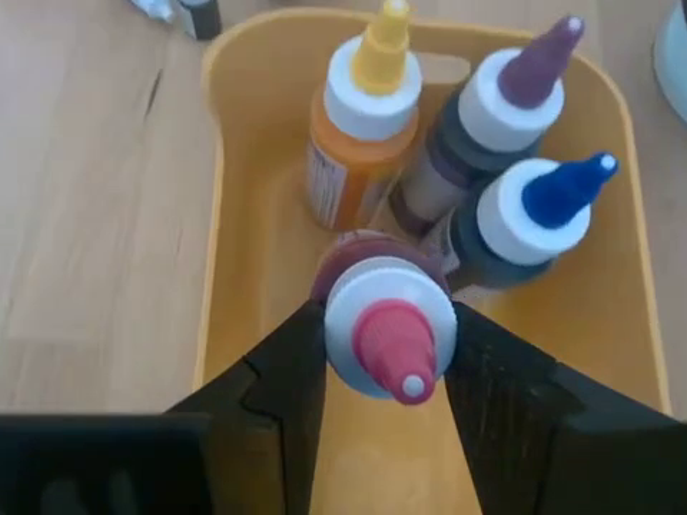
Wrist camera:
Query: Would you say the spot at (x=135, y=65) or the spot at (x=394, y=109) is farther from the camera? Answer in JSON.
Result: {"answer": "spot at (x=135, y=65)"}
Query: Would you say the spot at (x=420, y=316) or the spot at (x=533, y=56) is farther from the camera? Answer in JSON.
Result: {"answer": "spot at (x=533, y=56)"}
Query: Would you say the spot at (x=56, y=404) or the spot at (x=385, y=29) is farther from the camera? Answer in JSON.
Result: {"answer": "spot at (x=56, y=404)"}
